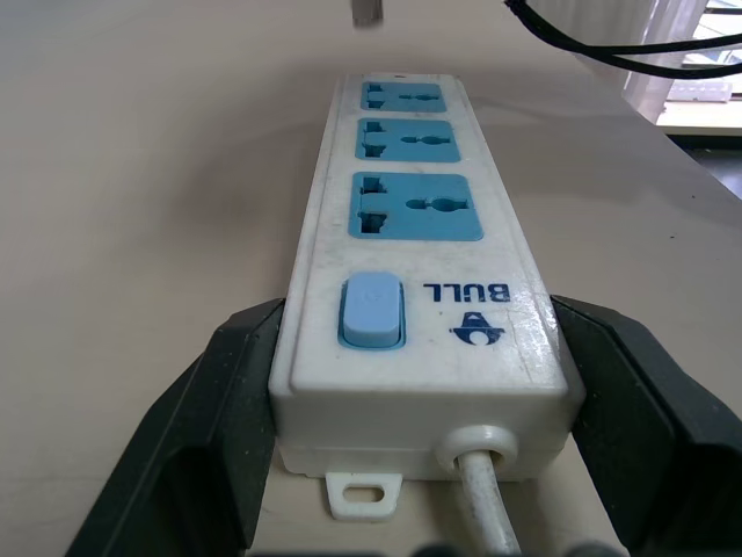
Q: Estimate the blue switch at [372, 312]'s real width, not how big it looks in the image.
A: 1.2 centimetres
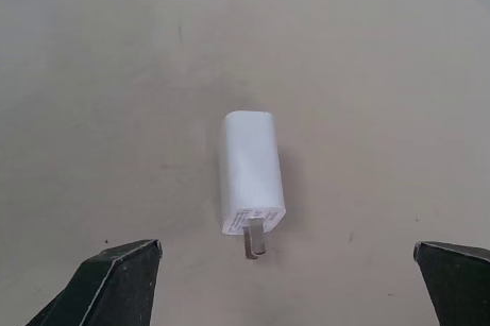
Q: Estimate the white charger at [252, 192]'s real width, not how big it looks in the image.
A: 2.4 centimetres
